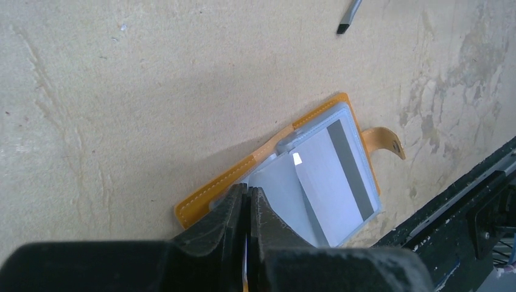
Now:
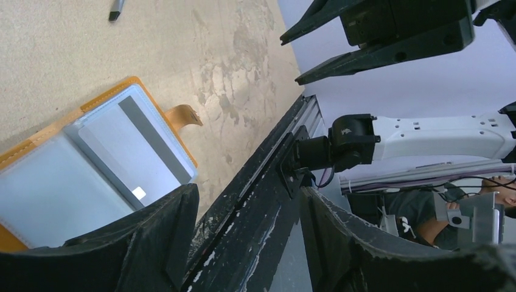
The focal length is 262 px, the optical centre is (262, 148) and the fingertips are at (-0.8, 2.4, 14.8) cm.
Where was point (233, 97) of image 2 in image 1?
[439, 120]
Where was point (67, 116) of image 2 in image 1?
[281, 132]
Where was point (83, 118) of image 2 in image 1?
[295, 139]
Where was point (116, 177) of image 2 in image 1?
[309, 202]
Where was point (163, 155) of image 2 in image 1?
[353, 184]
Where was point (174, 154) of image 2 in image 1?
[364, 185]
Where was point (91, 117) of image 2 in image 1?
[302, 139]
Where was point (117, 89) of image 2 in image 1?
[325, 106]
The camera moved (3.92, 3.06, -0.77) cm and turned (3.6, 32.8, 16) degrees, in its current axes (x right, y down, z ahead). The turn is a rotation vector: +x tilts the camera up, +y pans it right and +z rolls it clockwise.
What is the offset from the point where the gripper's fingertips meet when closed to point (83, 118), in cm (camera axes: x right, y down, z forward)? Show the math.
In image 1: (295, 139)
Lens distortion: small
Without the rotation = (295, 139) rotated by (-3.6, -32.8, -16) degrees = (137, 169)
Parallax in x = 137 - 83 = 54 px
Pixels from centre = 137 - 262 = -125 px
Depth = (focal length * move right - pixels from centre * move ahead) / parallax = (262 * 3.92 - (-125) * (-0.77)) / 54 = (1027.04 - 96.25) / 54 = 930.79 / 54 = 17.2 cm
Right of the camera ≈ -11.9 cm
Down from the camera ≈ -2.0 cm
From the fingertips = (right, down, depth) - fingertips = (-11.9, -2.0, 17.2) - (-0.8, 2.4, 14.8) = (-11.1, -4.4, 2.4) cm
Between the fingers? no
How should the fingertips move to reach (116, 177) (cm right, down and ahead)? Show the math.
In image 1: (309, 202)
Lens distortion: small
Without the rotation = (309, 202) rotated by (-3.6, -32.8, -16) degrees = (172, 229)
Parallax in x = 172 - 116 = 56 px
Pixels from centre = 172 - 262 = -90 px
Depth = (focal length * move right - pixels from centre * move ahead) / parallax = (262 * 3.92 - (-90) * (-0.77)) / 56 = (1027.04 - 69.3) / 56 = 957.74 / 56 = 17.1 cm
Right of the camera = (x - centre x) * depth / focal length = (116 - 262) * 17.1 / 262 = -9.5 cm
Down from the camera = (y - centre y) * depth / focal length = (177 - 148) * 17.1 / 262 = 1.9 cm
From the fingertips = (right, down, depth) - fingertips = (-9.5, 1.9, 17.1) - (-0.8, 2.4, 14.8) = (-8.7, -0.5, 2.3) cm
Between the fingers? no
